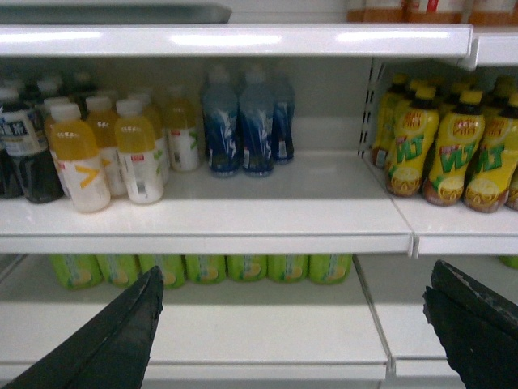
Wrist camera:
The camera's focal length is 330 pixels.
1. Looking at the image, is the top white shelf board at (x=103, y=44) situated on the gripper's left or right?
Left
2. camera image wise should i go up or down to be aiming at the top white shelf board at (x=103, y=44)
Up
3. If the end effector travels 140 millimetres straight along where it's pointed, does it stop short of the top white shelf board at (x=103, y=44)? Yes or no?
Yes
